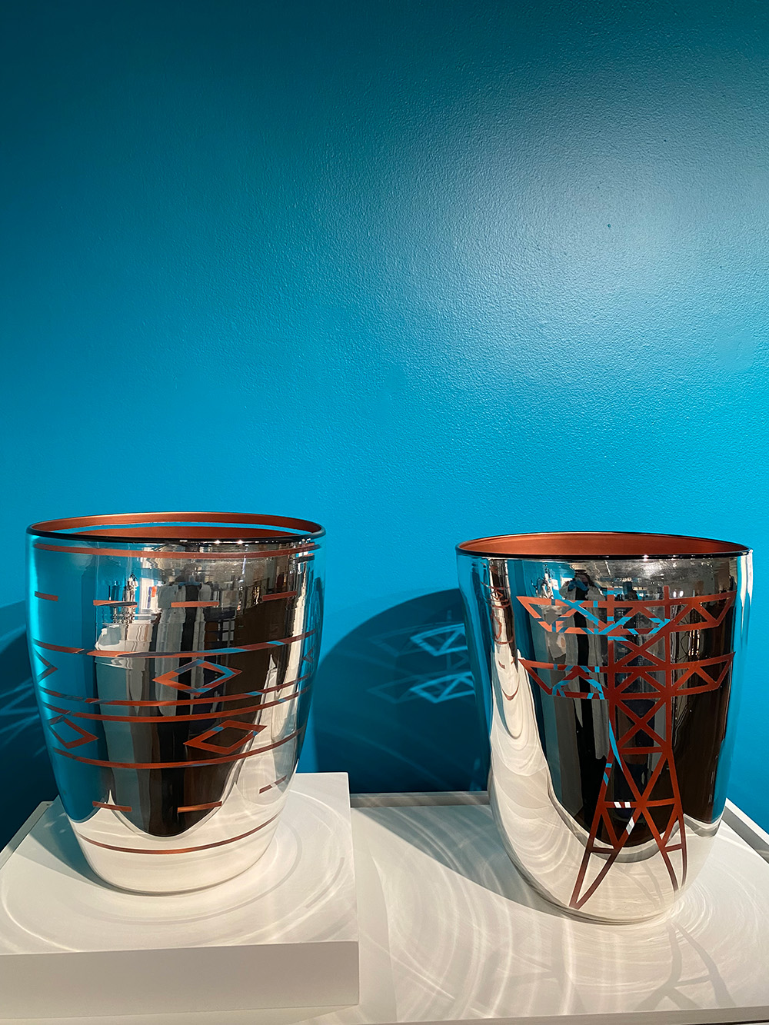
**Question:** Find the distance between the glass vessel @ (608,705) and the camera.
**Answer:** 64 cm

